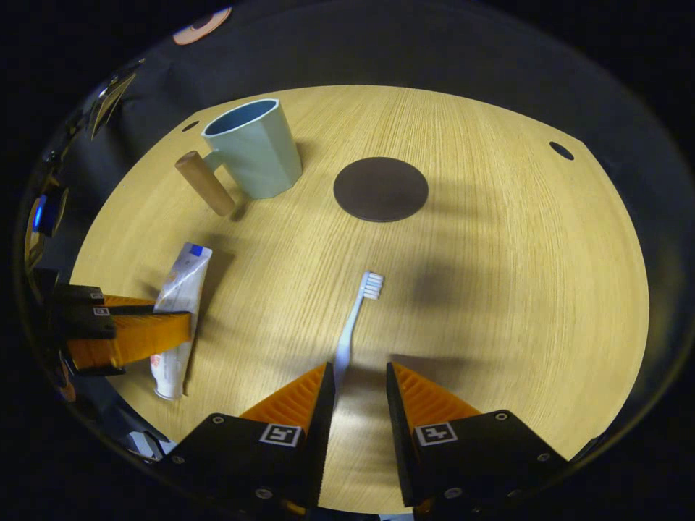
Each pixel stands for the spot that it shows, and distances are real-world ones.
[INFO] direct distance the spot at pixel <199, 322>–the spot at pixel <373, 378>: 136 millimeters
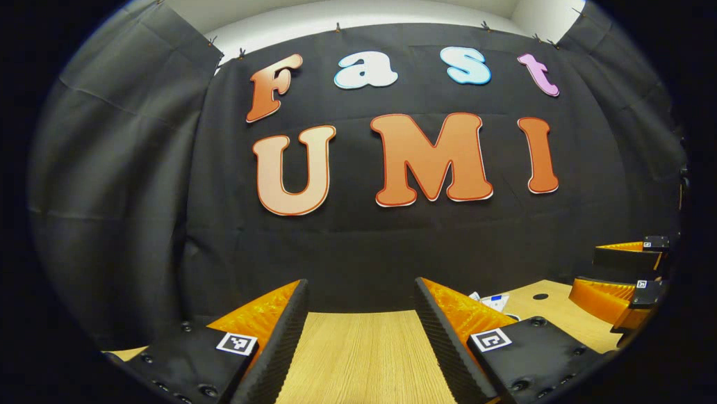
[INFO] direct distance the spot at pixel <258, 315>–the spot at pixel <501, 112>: 685 millimeters
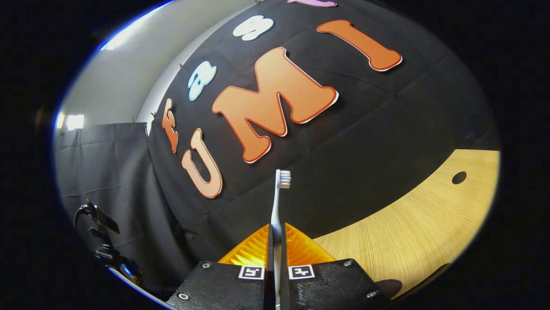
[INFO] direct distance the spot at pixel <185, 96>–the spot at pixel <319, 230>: 958 millimeters
